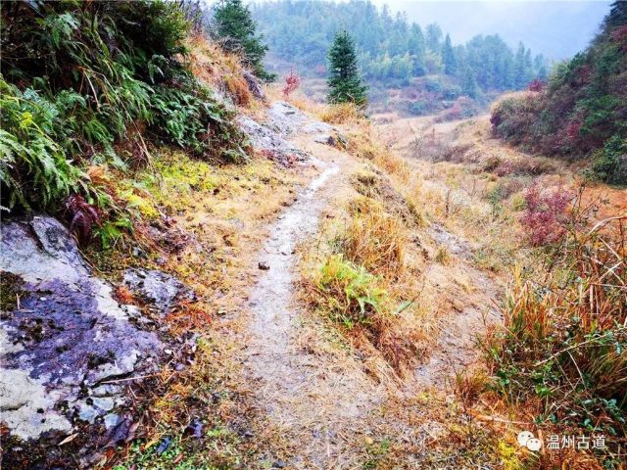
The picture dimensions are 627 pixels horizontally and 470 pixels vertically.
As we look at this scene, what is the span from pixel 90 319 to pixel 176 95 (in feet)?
13.7

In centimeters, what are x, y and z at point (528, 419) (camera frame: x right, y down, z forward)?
(145, 124, 233)

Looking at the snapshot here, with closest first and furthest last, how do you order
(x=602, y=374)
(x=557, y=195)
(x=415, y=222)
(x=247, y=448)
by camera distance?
(x=247, y=448), (x=602, y=374), (x=415, y=222), (x=557, y=195)

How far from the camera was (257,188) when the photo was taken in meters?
5.38

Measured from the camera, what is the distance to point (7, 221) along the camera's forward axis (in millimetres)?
2244

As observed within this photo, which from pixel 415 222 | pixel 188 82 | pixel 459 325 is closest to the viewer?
pixel 459 325

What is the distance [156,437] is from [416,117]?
67.0m

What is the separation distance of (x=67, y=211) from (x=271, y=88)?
455 inches

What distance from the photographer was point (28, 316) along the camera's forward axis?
6.41 ft

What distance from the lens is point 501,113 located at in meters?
30.5

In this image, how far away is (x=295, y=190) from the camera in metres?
5.93

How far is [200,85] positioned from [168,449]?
18.0 feet

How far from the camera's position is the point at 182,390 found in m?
2.15

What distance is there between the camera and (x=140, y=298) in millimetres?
2625

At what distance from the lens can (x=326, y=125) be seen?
34.6 feet

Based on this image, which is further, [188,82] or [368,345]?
[188,82]

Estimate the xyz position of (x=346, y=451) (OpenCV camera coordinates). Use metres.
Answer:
(0.19, 1.28, 2.03)

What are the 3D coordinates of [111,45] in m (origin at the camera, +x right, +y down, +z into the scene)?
(-2.47, -2.31, 4.21)

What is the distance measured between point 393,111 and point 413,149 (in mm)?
45700

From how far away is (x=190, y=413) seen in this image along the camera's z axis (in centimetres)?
205

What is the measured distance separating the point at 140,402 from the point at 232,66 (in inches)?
357

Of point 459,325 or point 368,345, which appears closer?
point 368,345

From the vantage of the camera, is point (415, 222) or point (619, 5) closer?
point (415, 222)
